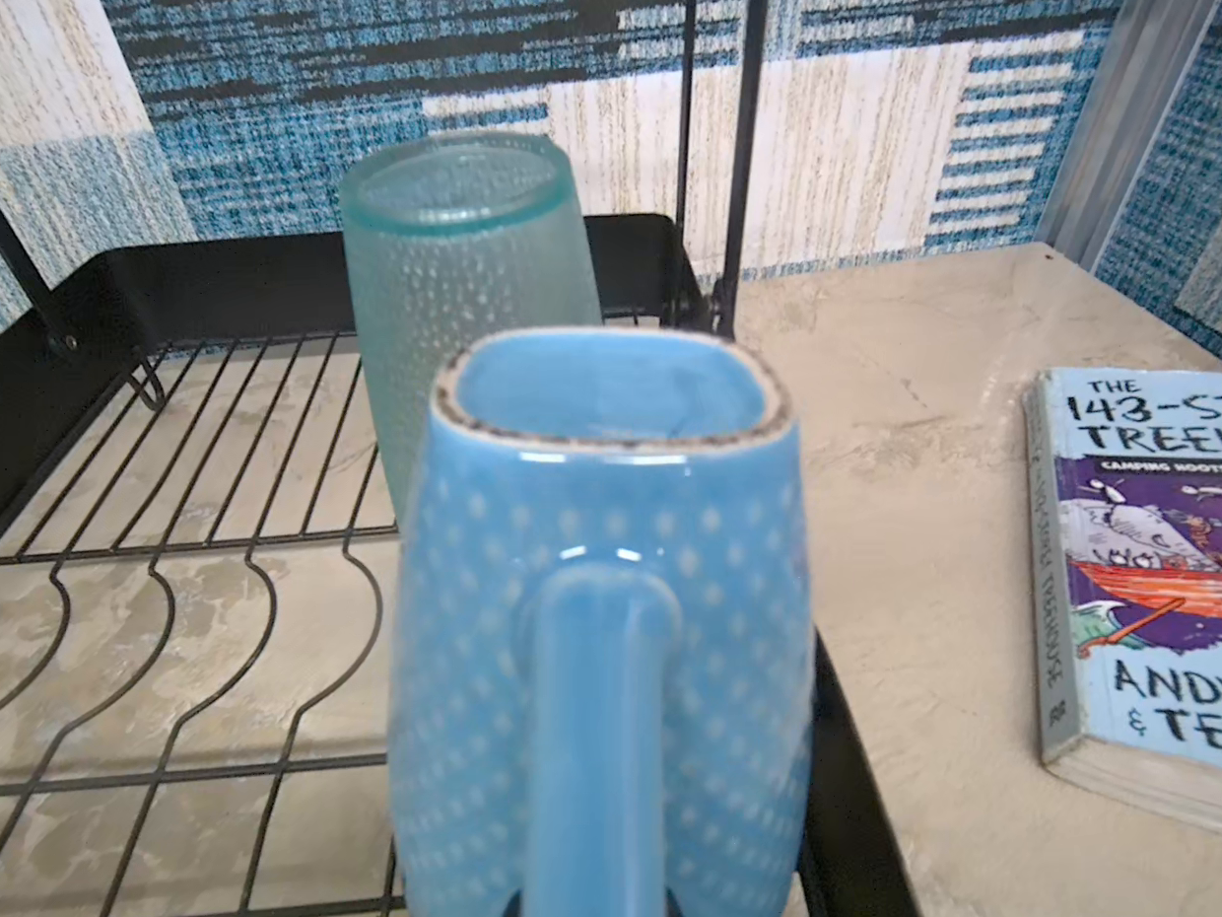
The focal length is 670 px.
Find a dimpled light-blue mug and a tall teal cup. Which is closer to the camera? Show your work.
Dimpled light-blue mug: at (566, 496), depth ≈ 8.7 cm
Tall teal cup: at (460, 216), depth ≈ 15.1 cm
Depths: 8.7 < 15.1
Answer: dimpled light-blue mug
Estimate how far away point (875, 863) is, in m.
0.129
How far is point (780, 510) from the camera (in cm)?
9.7
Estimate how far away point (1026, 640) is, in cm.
23.7
